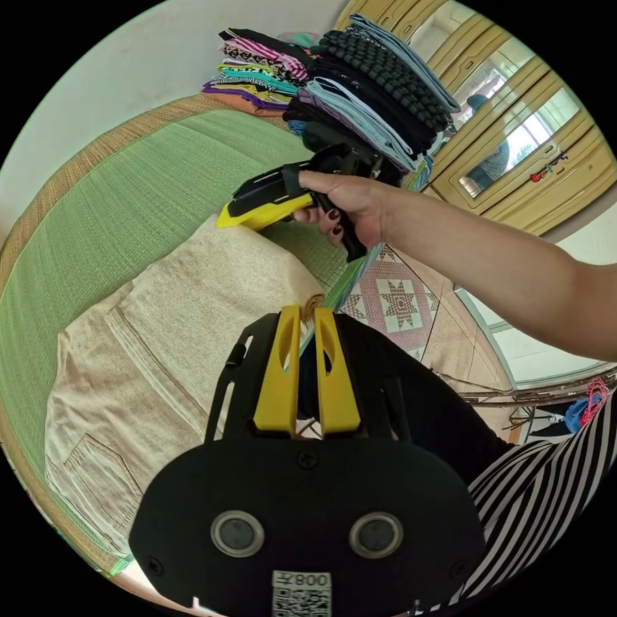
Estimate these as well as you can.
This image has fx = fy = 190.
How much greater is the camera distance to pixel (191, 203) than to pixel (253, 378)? approx. 0.223 metres
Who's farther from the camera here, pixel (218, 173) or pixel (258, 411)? pixel (218, 173)
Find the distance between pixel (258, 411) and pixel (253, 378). approx. 0.015 metres
